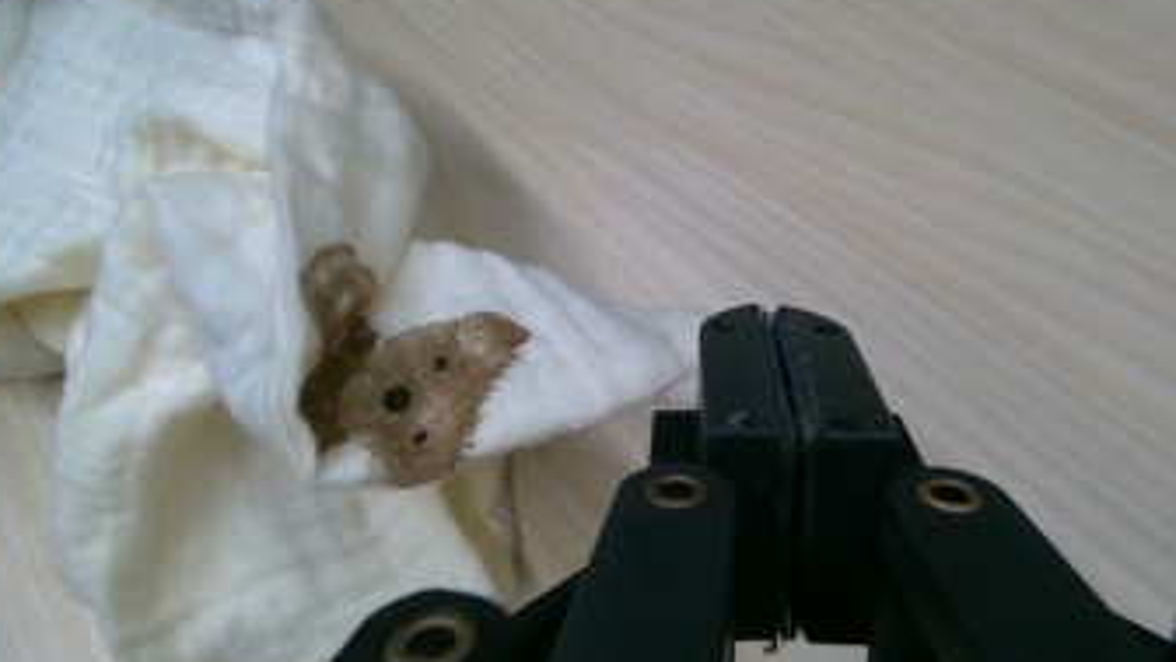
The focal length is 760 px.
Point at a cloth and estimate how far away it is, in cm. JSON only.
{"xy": [313, 362], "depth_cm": 12.1}
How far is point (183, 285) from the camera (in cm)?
13.2
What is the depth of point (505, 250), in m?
0.208
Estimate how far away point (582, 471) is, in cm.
17.1
